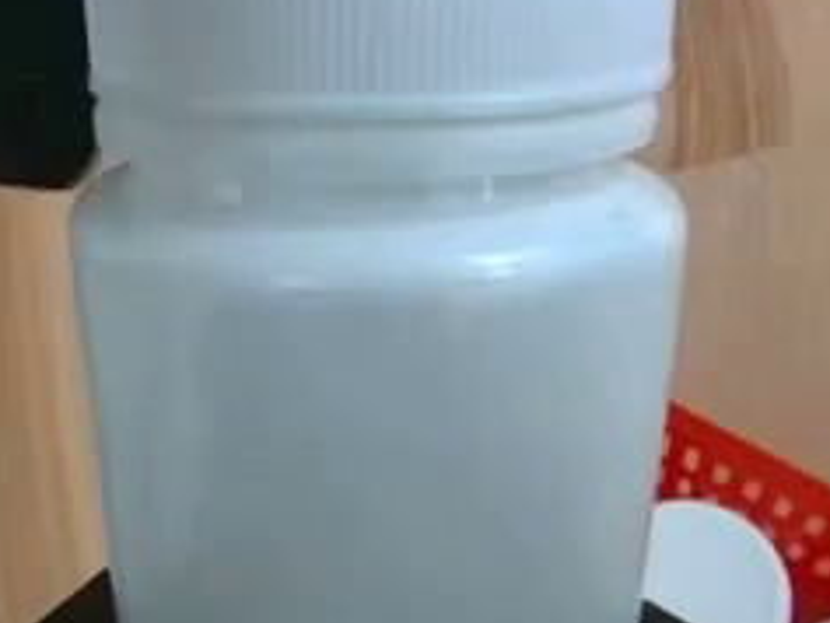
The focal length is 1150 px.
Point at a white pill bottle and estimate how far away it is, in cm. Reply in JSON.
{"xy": [383, 236], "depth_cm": 5.9}
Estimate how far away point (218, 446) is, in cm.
6.5
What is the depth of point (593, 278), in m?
0.061
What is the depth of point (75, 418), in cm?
35.3
